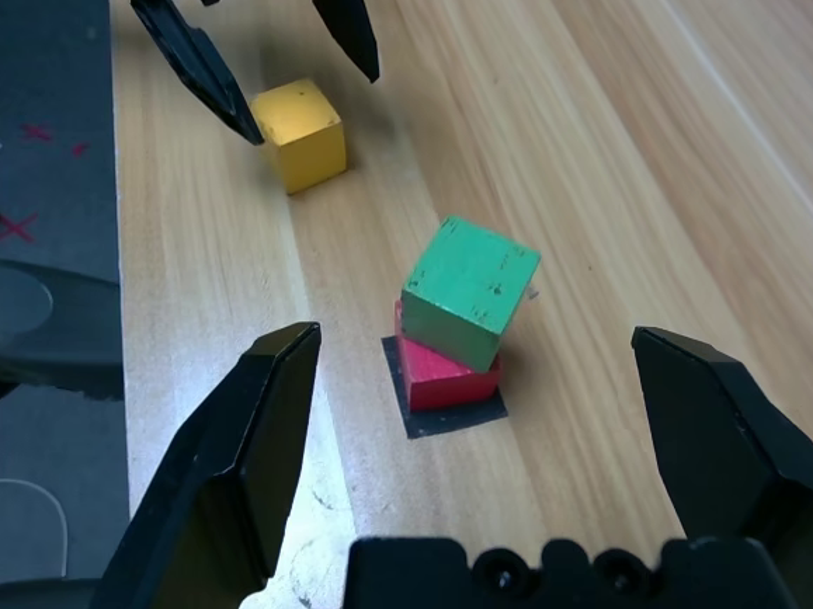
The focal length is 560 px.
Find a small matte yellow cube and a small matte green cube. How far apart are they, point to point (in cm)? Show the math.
Small matte yellow cube: pixel (295, 117), depth ≈ 30.2 cm
Small matte green cube: pixel (461, 295), depth ≈ 20.7 cm
Offset across the image ≈ 13.2 cm
Depth offset = 30.2 − 20.7 = 9.5 cm
Total distance = √(offset across the image² + depth offset²) = √(13.2² + 9.5²) = 16.3 cm
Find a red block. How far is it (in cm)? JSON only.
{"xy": [435, 380], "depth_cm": 23.4}
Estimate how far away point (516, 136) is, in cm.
35.4
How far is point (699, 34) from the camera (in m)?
0.404
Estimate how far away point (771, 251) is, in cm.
31.6
